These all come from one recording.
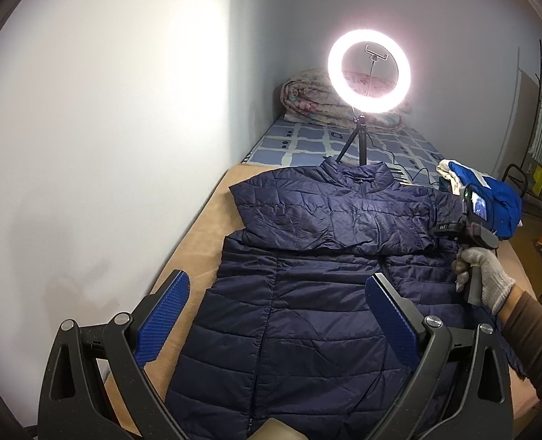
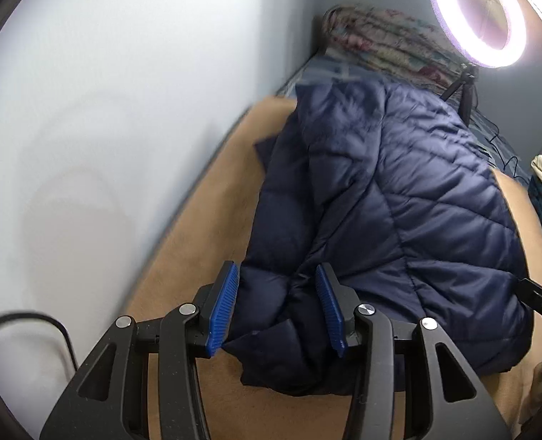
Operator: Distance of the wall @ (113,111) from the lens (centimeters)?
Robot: Approximately 9.4 centimeters
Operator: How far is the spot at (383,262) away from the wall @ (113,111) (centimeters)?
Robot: Approximately 18.9 centimeters
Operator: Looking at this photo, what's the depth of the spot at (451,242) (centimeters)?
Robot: Approximately 11.4 centimeters
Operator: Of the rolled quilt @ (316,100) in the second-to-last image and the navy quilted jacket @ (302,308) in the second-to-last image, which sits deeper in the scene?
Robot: The rolled quilt
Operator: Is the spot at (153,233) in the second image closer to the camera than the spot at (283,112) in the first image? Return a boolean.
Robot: True
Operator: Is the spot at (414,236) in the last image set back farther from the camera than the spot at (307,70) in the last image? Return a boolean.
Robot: False
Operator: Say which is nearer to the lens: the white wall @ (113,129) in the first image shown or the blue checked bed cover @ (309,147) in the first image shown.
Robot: The white wall
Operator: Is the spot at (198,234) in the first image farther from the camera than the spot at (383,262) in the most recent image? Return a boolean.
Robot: True
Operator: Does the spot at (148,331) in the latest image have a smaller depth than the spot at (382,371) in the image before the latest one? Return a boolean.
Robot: True
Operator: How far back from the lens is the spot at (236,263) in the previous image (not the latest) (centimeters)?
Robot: Approximately 36.8 centimeters
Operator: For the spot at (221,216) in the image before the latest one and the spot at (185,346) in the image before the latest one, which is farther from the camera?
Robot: The spot at (221,216) in the image before the latest one
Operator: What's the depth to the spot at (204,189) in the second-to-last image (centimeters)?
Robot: Approximately 54.4 centimeters
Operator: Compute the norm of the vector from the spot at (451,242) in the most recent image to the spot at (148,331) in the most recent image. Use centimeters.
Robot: Approximately 18.1 centimeters
